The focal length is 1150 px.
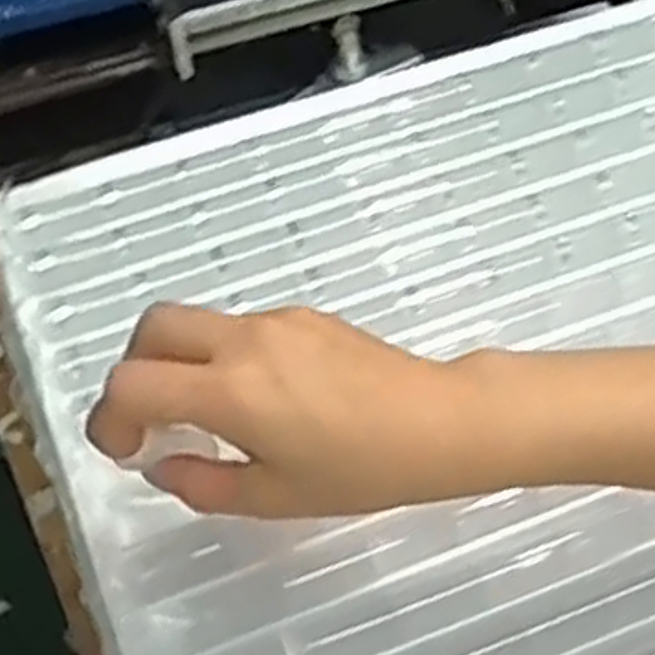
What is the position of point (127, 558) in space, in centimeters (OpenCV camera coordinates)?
(-8.2, 9.5, 47.2)

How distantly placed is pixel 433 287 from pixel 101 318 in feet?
0.491

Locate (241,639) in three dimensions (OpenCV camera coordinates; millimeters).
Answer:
(-34, 123, 446)

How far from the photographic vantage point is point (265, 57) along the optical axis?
2.144ft

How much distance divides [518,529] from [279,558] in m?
0.098

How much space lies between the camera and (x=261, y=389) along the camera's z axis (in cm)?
36.5

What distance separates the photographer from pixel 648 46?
61.5 cm

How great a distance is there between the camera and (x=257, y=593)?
453 millimetres

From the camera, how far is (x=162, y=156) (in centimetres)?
56.9

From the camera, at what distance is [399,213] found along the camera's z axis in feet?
1.799

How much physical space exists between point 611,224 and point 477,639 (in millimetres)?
215

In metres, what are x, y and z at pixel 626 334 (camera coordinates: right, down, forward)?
(0.137, 0.003, 0.518)

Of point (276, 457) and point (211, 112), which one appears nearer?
point (276, 457)

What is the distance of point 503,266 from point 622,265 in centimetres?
5.6

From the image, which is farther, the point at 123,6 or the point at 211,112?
the point at 211,112

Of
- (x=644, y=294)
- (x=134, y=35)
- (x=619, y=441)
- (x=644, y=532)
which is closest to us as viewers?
(x=619, y=441)

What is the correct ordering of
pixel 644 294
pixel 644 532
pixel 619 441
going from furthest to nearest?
pixel 644 294 > pixel 644 532 > pixel 619 441

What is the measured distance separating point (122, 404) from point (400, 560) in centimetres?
14.6

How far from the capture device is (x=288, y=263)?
537 mm

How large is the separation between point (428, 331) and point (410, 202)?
0.228ft

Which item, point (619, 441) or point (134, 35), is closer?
point (619, 441)

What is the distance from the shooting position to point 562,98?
1.923ft

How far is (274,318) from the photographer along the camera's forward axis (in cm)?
38.1
